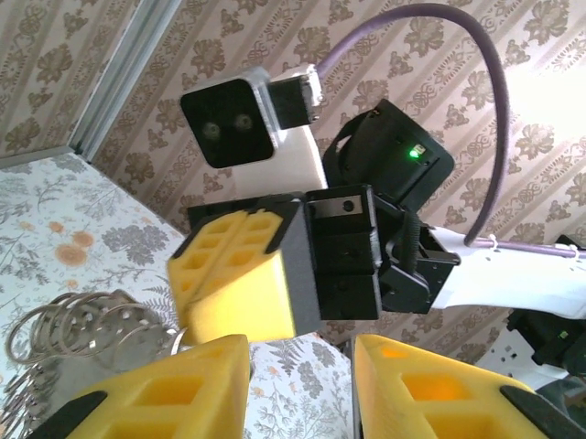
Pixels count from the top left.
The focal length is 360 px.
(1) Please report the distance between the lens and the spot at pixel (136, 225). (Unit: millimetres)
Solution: 639 millimetres or so.
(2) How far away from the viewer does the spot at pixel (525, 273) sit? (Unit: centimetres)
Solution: 31.7 centimetres.
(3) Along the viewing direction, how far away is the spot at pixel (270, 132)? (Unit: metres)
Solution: 0.169 metres from the camera.
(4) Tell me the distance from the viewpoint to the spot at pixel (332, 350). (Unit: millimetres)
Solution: Depth: 753 millimetres.
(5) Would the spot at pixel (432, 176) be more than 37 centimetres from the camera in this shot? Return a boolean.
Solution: False
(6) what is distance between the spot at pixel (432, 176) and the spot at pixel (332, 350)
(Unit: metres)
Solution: About 0.592 metres apart.
